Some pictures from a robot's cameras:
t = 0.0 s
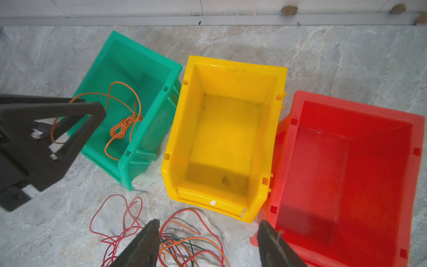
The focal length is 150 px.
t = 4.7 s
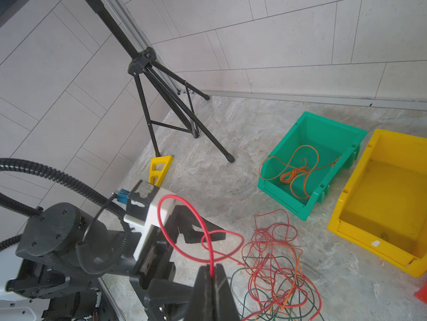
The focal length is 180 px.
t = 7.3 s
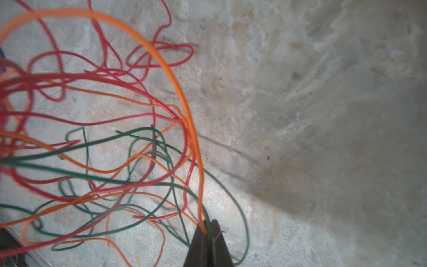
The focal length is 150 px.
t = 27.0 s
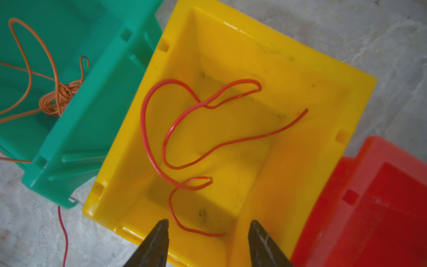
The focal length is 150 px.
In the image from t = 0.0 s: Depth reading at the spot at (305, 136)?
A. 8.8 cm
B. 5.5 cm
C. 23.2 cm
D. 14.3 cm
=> C.
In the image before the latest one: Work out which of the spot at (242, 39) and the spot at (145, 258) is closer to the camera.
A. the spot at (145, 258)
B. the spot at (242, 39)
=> B.
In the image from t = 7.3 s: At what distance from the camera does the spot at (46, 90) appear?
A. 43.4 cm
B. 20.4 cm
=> B.
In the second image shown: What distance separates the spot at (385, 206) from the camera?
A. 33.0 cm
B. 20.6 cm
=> A.
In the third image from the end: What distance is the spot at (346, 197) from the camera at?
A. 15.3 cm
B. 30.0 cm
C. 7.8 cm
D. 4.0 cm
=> B.
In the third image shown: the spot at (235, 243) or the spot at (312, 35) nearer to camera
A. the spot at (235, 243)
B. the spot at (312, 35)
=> B.
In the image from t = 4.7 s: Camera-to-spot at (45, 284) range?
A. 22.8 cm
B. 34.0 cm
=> A.
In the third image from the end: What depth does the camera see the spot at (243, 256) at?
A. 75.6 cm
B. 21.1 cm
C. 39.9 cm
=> C.
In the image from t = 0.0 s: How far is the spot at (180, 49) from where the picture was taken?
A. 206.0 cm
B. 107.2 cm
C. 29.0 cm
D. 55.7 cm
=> C.
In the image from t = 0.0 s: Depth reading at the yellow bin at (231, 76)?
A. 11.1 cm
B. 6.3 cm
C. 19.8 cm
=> C.
